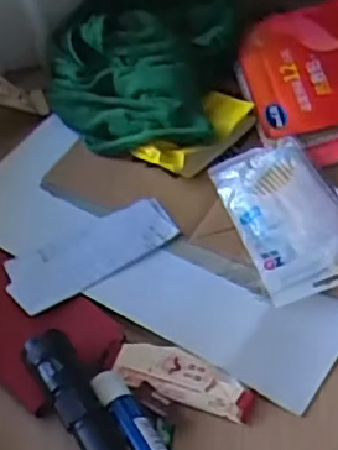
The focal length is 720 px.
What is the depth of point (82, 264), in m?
0.61
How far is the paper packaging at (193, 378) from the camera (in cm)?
55.4
